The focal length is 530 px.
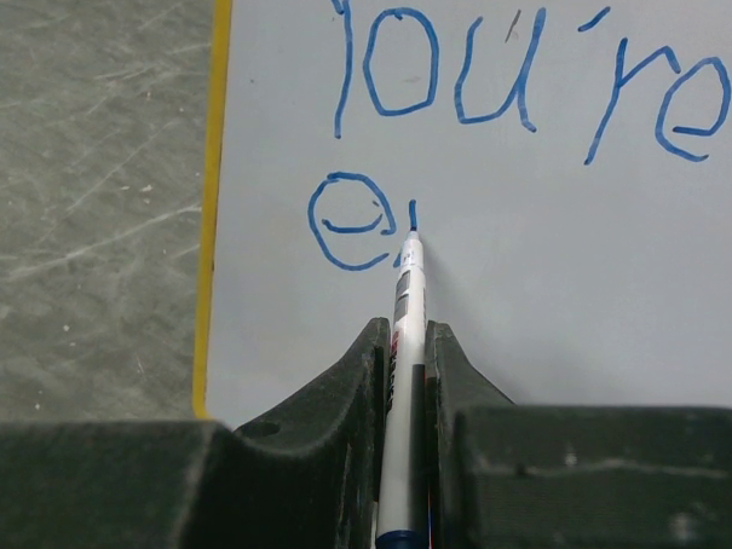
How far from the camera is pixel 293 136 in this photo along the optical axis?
0.689ft

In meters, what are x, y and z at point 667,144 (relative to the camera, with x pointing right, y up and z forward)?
(0.115, 0.050, 0.186)

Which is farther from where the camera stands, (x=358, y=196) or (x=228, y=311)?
(x=228, y=311)

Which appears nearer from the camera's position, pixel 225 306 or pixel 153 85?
pixel 225 306

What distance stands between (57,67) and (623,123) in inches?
15.64

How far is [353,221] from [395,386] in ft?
0.356

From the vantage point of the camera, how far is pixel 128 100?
399 millimetres

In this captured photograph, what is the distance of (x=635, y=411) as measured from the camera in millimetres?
34

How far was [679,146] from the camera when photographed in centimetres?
18.6

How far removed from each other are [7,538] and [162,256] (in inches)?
13.04

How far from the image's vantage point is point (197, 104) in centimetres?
40.5

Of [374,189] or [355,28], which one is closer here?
[355,28]

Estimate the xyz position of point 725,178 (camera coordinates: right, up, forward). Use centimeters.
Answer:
(13.9, 3.7, 18.7)

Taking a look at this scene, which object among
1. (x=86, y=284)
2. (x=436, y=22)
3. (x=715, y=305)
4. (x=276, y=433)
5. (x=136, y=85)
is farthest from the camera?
(x=136, y=85)

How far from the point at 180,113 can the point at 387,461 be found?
1.181 ft

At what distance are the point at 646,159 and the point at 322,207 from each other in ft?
0.427

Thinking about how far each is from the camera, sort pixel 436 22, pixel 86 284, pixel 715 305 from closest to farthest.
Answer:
pixel 436 22 < pixel 715 305 < pixel 86 284

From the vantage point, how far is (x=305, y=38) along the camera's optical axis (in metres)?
0.194

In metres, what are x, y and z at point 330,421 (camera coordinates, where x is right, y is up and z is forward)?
(-0.005, -0.023, 0.082)

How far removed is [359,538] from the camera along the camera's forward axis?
0.088m

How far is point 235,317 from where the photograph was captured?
0.249 metres

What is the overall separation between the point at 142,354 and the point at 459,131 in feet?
0.743

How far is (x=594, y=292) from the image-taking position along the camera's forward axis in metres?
0.215
